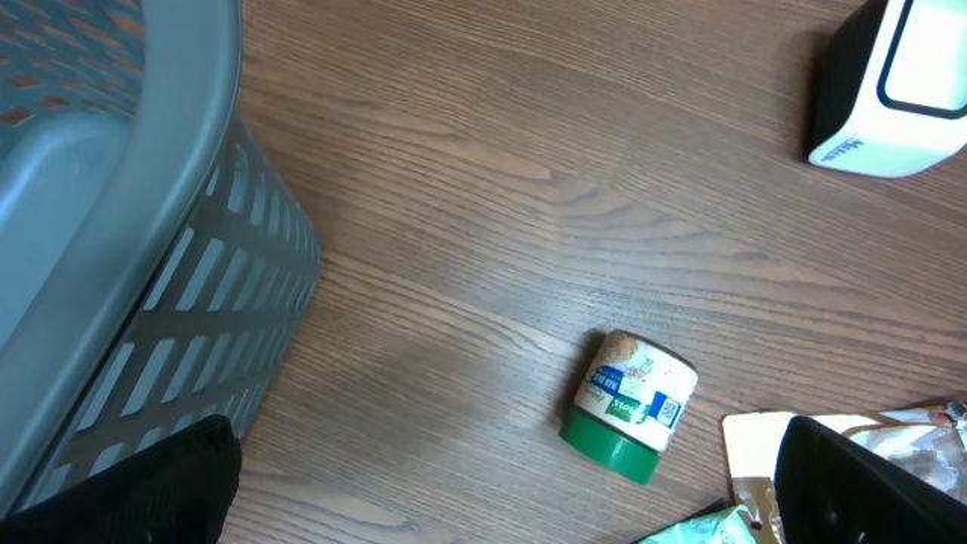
Should you shift left or right to be lined up with the grey basket located at (105, 227)?
(1) left
(2) right
1

Vertical offset of the grey basket located at (105, 227) w.r.t. gripper axis, tool frame.
(1) 37 millimetres down
(2) 37 millimetres up
2

What's the approach-axis offset to the grey basket located at (105, 227) from the fingertips, in mm?
23 millimetres

